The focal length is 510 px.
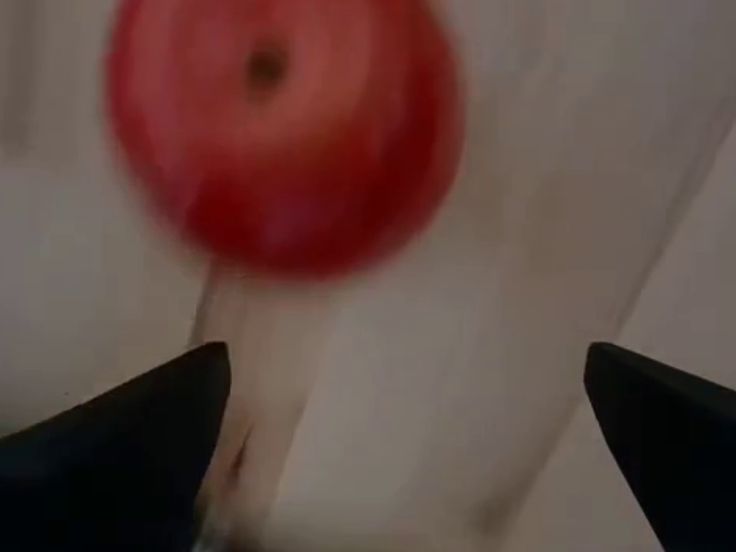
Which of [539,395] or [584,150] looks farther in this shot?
[539,395]

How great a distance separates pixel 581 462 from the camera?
0.19 meters

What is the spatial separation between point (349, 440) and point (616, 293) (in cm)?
10.9

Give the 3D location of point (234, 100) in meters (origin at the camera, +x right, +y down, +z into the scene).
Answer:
(-0.040, -0.052, 0.150)

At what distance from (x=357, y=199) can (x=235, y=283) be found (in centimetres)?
5.0

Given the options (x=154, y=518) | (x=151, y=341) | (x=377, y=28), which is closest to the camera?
(x=154, y=518)

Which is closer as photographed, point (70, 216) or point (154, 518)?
point (154, 518)

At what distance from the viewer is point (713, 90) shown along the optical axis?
152mm

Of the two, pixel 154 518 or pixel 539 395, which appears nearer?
pixel 154 518

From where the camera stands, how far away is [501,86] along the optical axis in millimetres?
151

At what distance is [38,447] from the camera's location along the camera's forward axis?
0.200 ft

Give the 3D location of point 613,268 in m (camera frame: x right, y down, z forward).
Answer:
(0.083, -0.003, 0.168)

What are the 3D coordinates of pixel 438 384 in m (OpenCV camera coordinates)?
(0.025, 0.039, 0.180)

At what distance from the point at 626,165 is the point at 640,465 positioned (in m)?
0.10

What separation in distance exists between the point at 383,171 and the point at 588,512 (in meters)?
0.16

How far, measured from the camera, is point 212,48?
0.481 feet

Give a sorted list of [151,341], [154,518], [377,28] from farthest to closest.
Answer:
[151,341] → [377,28] → [154,518]

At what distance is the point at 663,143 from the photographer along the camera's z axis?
15.6 cm

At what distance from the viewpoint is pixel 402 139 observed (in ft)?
0.51

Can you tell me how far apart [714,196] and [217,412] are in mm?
164

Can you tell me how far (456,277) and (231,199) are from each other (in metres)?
0.08

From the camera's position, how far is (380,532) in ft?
0.65

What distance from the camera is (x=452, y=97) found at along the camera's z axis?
0.497 feet
